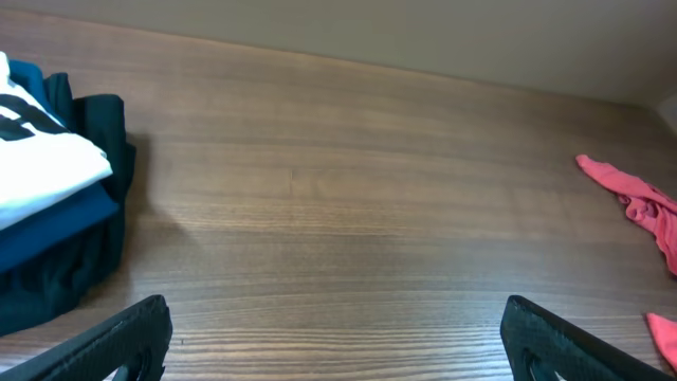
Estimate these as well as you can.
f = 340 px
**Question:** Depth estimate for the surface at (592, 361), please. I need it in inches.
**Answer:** 2.5 inches

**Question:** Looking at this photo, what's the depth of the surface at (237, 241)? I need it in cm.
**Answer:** 42.2 centimetres

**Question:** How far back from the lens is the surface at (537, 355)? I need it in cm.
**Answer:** 8.0 centimetres

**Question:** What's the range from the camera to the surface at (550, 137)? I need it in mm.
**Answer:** 700 millimetres

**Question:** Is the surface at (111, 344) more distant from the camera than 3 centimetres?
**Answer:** Yep

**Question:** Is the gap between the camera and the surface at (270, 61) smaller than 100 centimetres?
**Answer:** Yep

